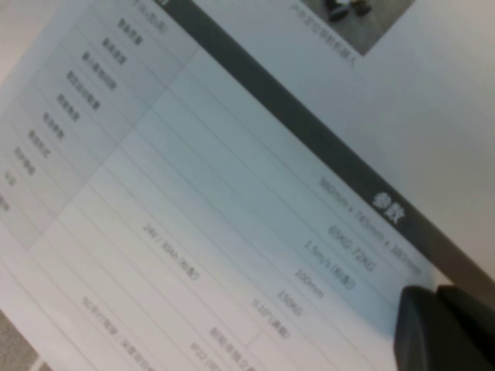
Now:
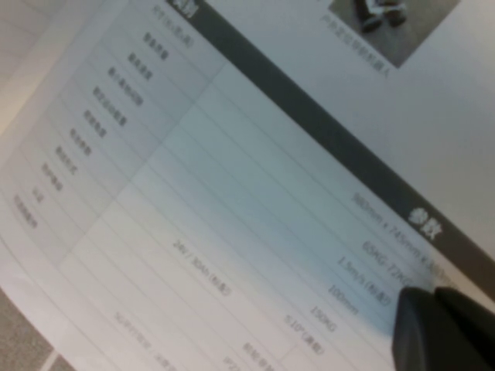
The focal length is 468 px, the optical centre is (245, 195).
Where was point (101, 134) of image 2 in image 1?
[74, 118]
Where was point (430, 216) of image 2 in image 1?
[393, 201]
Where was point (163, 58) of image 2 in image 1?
[137, 43]
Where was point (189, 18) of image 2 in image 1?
[163, 4]
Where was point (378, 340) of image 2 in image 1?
[343, 324]
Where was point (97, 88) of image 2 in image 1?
[70, 72]
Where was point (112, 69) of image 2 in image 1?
[86, 53]
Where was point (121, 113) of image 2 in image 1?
[94, 97]
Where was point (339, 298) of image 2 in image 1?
[305, 282]
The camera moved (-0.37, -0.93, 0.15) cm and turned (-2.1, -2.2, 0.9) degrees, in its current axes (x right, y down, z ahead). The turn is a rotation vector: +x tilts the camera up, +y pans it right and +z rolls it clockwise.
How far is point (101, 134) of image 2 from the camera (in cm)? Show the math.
Match in image 1: (74, 118)
Lens distortion: small
Without the rotation = (74, 118) rotated by (2.1, 2.2, -0.9) degrees = (92, 104)
Shift in y = 104 - 134 = -30 px
Pixels from centre = 104 - 195 = -91 px
Depth = (focal length × move down - pixels from centre × move ahead) / shift = (468 × (-0.93) - (-91) × 0.15) / (-30) = (-435.24 - (-13.65)) / (-30) = -421.59 / (-30) = 14.1 cm
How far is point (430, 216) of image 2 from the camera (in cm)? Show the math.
Match in image 1: (393, 201)
Lens distortion: small
Without the rotation = (393, 201) rotated by (2.1, 2.2, -0.9) degrees = (413, 181)
Shift in y = 181 - 216 = -35 px
Pixels from centre = 181 - 195 = -14 px
Depth = (focal length × move down - pixels from centre × move ahead) / shift = (468 × (-0.93) - (-14) × 0.15) / (-35) = (-435.24 - (-2.1)) / (-35) = -433.14 / (-35) = 12.4 cm
